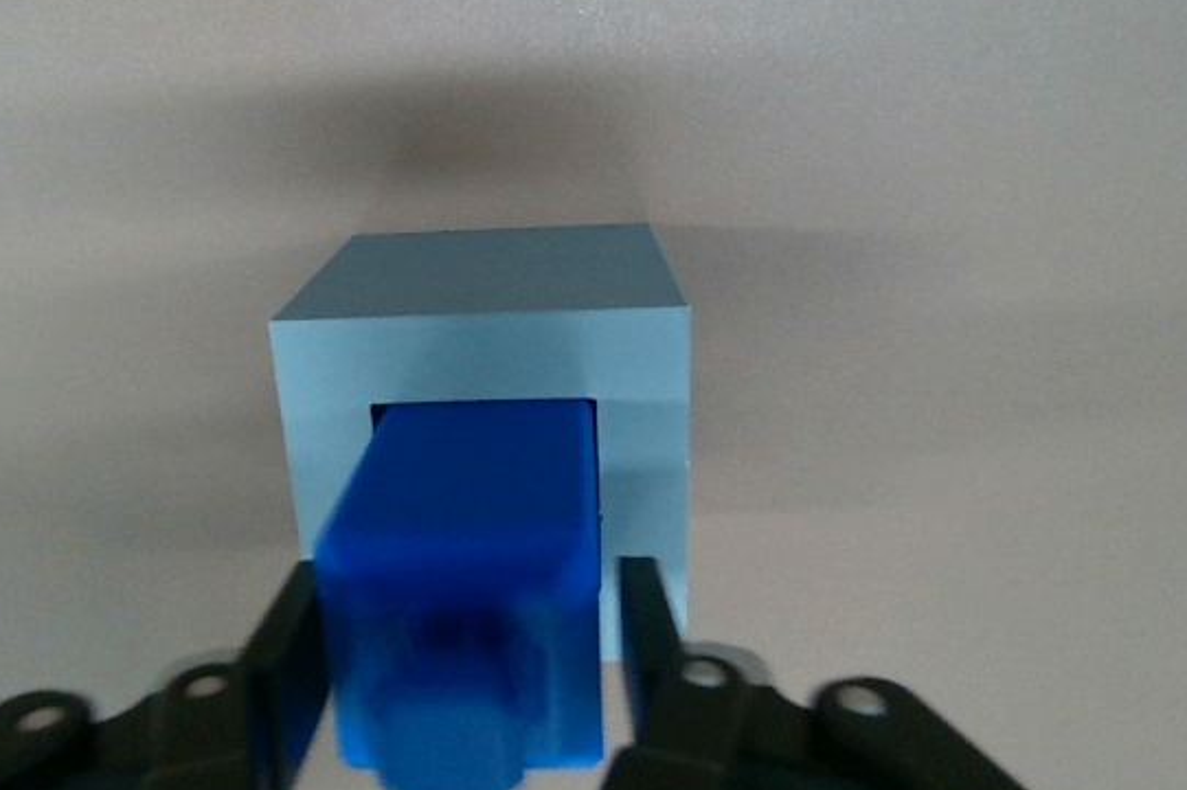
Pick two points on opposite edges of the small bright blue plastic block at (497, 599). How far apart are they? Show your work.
Physical span ≈ 4.3 cm
Edge pixels: (322, 605), (598, 597)
Span in pixels = √((598 - 322)² + (605 - 597)²) = 276 px
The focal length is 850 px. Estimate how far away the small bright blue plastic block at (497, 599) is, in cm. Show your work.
Distance = focal length × physical span / span in pixels = 850 × 4.3 / 276 = 13.2 cm
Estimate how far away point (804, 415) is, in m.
0.273
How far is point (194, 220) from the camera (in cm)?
25.7
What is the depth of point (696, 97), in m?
0.245
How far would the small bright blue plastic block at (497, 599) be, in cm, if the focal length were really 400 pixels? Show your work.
Distance = focal length × physical span / span in pixels = 400 × 4.3 / 276 = 6.2 cm
